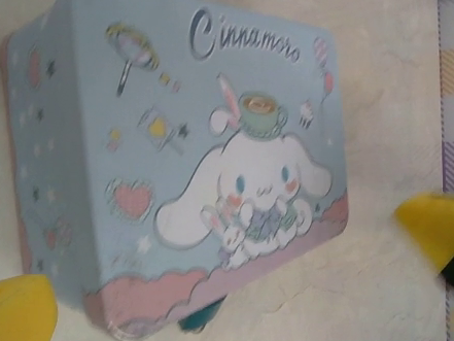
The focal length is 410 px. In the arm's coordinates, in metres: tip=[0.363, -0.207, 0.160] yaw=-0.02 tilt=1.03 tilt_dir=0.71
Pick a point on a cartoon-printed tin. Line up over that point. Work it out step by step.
Cartoon-printed tin: at (176, 126)
Spot straight below the gripper: (97, 268)
Gap right in the image ≈ 0.027 m
Gap up in the image ≈ 0.052 m
Image right, in the arm's axes = (cos(yaw), sin(yaw)) = (cos(-0.02), sin(-0.02)) = (1.000, -0.020)
Image up, in the arm's axes = (-sin(yaw), cos(yaw)) = (0.020, 1.000)
Move = gap right * image right + gap up * image up = 0.027 * (1.000, -0.020) + 0.052 * (0.020, 1.000) = (0.028, 0.051) m
Goal = tip + move = (0.363, -0.207) + (0.028, 0.051) = (0.391, -0.156) m
Length of the move = sqrt(0.028^2 + 0.051^2) = 0.058 m
Lined up before the move (within 0.02 m)? 0.058 >= 0.02, so no
